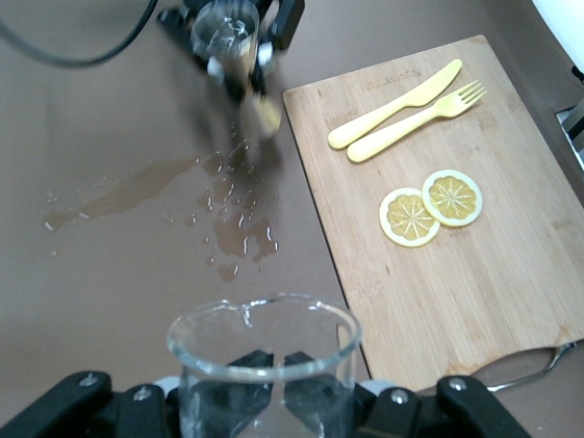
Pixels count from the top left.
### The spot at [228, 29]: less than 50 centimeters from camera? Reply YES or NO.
YES

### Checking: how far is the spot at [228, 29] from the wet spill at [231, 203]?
18.1 centimeters

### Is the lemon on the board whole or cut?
Cut into round slices

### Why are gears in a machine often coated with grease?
Grease reduces friction and wear between the moving teeth.

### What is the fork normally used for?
Picking up food to eat

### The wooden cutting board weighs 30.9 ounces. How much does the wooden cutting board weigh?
30.9 ounces

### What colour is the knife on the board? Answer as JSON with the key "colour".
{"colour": "pale yellow"}

